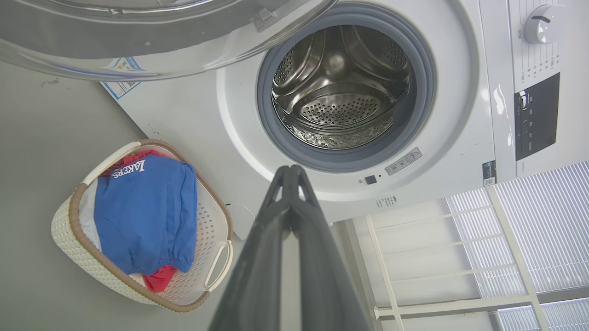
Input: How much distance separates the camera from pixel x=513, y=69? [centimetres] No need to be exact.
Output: 37
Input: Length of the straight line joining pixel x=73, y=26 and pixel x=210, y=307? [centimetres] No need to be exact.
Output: 65
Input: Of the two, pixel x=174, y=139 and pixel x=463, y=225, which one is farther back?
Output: pixel x=463, y=225
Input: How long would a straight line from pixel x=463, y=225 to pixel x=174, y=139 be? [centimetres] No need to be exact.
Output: 198
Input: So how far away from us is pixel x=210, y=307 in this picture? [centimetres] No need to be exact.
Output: 59
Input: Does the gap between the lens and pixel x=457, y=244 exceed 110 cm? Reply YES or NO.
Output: YES
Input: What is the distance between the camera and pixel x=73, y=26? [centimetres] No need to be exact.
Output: 19
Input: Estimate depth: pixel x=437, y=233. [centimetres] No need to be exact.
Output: 173
